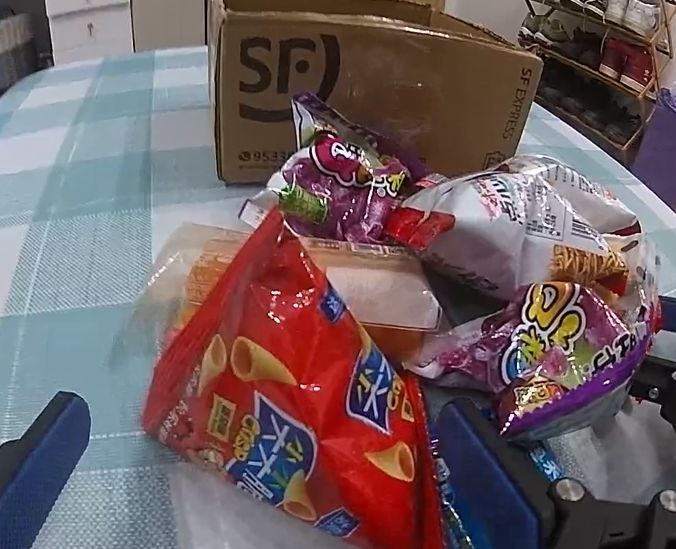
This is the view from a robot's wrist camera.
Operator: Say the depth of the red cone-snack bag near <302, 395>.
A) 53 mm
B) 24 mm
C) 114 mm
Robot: C)
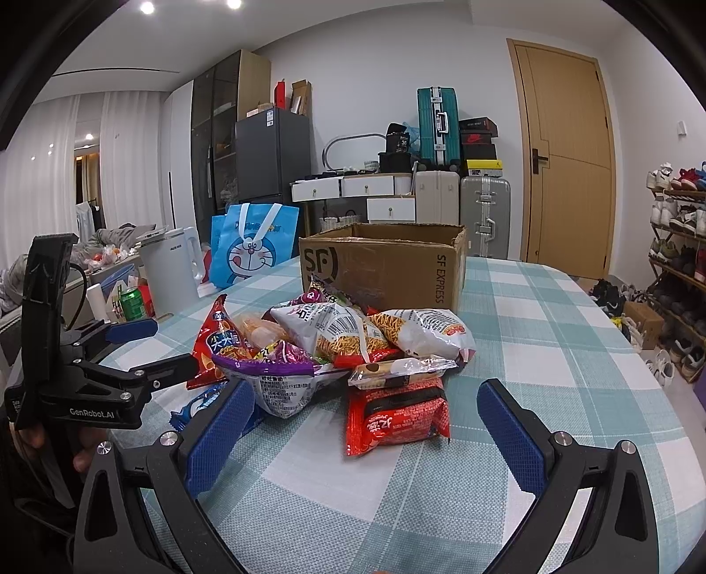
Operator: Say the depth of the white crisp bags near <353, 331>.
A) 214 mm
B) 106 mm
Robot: A)
